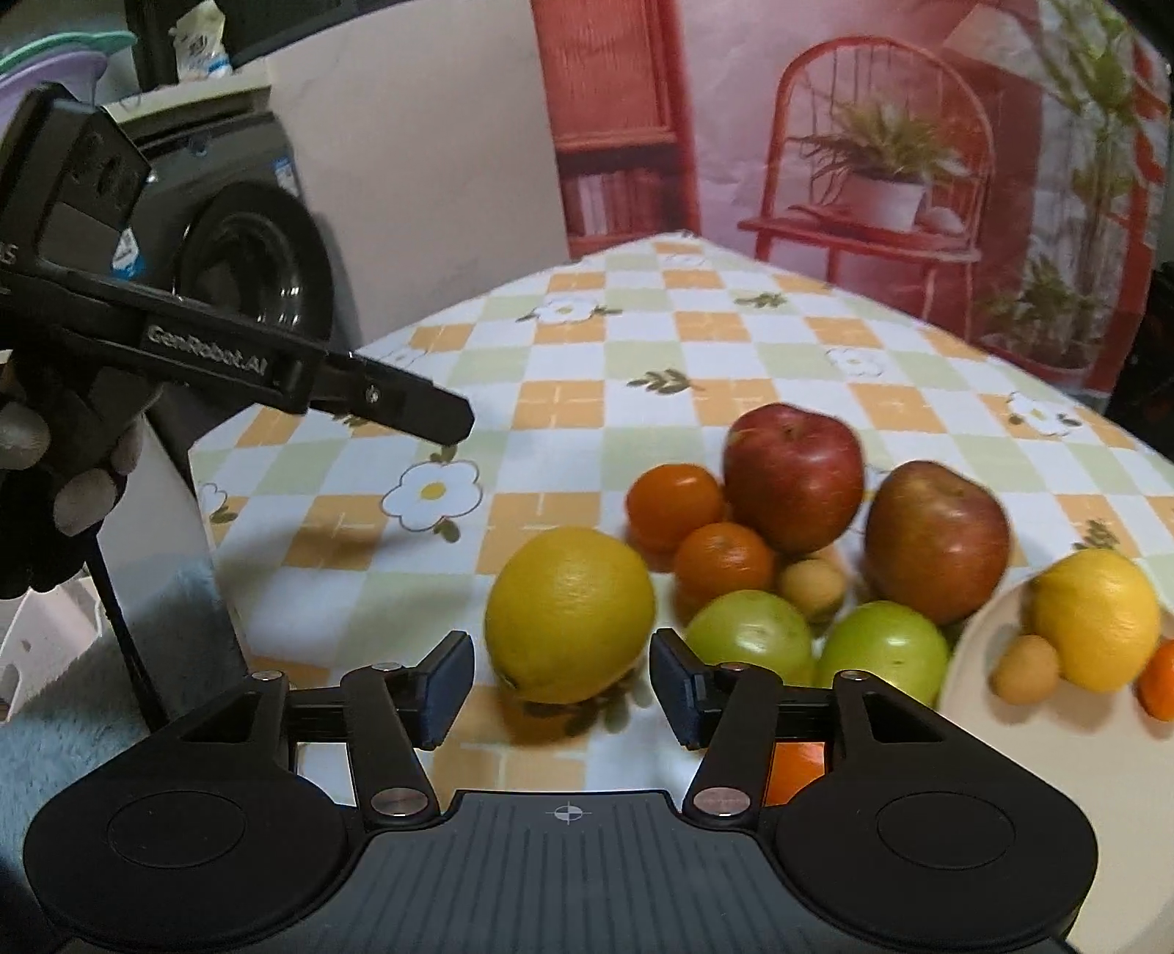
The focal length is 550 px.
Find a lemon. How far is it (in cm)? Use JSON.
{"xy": [571, 615], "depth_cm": 14.3}
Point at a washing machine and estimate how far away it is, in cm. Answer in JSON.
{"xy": [243, 243], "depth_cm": 92.2}
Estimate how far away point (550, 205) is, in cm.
102.3
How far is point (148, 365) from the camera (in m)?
0.11
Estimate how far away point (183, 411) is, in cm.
79.2
